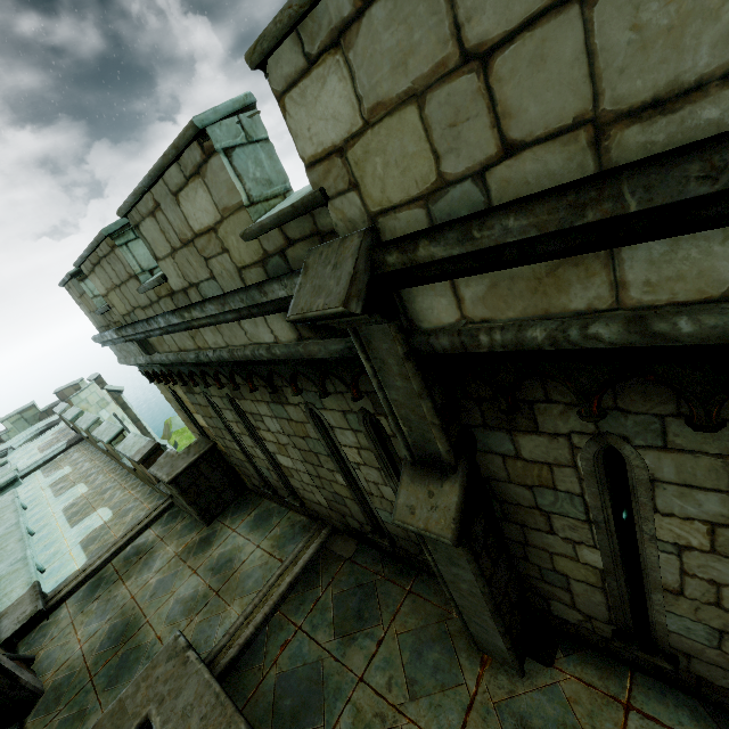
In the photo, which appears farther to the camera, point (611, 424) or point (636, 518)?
point (636, 518)

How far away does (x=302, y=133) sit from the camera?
220 centimetres

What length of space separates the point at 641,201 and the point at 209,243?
3.33 m

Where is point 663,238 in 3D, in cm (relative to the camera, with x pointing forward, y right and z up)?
(142, 116, 49)

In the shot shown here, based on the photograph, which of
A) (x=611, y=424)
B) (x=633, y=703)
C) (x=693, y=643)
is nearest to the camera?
(x=611, y=424)

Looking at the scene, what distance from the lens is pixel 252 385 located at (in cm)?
525

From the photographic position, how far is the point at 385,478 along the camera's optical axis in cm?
453

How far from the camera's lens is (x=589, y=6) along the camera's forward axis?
4.10ft

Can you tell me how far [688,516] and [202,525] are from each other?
8923 millimetres

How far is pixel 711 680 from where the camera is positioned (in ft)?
10.2

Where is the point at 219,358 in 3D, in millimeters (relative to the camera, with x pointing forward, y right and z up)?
(4828, -1924, 83)

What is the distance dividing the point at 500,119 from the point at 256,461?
23.2 ft

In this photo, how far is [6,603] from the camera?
8328 millimetres

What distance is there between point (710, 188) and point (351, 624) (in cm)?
601

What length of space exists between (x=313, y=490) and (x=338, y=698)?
2.71 metres

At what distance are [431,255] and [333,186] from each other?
814 mm

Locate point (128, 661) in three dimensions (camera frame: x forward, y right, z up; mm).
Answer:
(6086, -3946, -4954)

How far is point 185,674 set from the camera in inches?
189

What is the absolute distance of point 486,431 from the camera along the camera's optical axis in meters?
3.02

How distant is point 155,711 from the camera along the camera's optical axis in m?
4.55

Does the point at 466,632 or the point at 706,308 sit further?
the point at 466,632

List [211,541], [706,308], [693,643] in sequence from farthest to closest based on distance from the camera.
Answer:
[211,541]
[693,643]
[706,308]

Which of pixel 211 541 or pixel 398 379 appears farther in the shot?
pixel 211 541
